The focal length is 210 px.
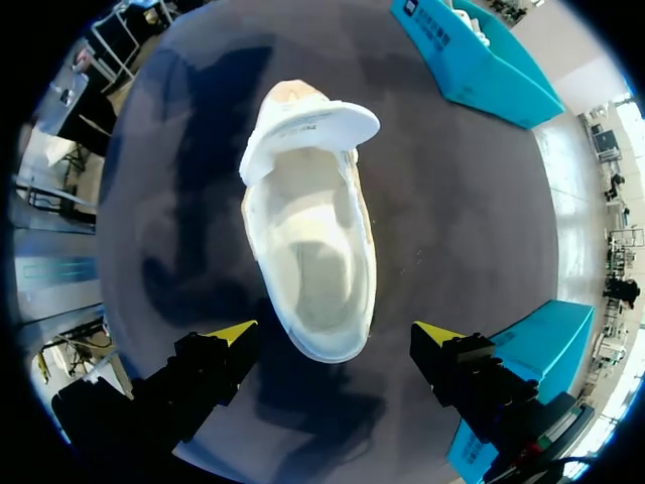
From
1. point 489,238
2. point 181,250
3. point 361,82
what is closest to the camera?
point 181,250

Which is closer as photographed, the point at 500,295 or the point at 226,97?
the point at 226,97

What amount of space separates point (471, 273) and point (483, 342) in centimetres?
23.6

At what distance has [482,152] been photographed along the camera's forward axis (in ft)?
0.89

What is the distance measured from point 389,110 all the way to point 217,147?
242 mm

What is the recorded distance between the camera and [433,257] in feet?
0.83

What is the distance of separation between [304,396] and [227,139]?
14.01 inches

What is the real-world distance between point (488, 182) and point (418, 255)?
0.19 metres

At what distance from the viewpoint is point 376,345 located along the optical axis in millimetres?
244

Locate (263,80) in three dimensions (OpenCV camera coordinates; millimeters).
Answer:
(-109, -251, 230)

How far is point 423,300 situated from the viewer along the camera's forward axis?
0.25 m

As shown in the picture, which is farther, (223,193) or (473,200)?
(473,200)

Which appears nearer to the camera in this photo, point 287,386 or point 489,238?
point 287,386

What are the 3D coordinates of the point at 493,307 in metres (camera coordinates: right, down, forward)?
(0.257, 0.097, 0.269)

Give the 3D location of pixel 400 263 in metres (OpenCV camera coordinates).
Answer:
(0.078, 0.019, 0.249)

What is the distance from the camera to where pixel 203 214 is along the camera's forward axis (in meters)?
0.22

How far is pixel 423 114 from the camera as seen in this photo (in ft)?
0.85

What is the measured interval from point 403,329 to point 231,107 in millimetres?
384

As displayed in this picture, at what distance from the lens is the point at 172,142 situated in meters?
0.21

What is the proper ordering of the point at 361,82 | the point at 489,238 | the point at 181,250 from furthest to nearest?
1. the point at 489,238
2. the point at 361,82
3. the point at 181,250

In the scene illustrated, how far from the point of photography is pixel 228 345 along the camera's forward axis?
0.07m

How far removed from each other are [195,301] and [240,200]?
14.0 cm

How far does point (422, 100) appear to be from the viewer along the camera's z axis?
259 mm
